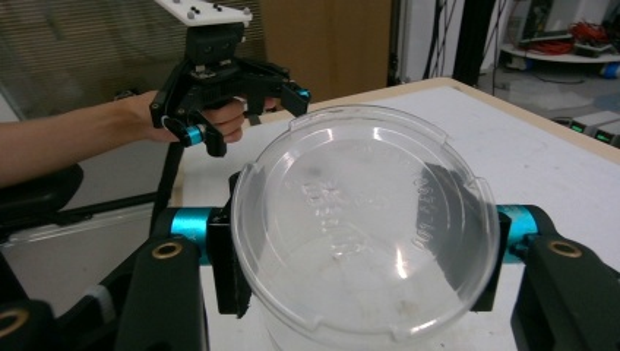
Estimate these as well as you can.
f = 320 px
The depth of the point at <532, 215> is 8.5 centimeters.
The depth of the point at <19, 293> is 42.8 centimeters.
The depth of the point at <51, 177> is 36.7 centimeters.
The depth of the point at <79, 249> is 115.3 centimeters.
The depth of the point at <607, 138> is 138.7 centimeters.
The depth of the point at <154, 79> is 181.9 centimeters.
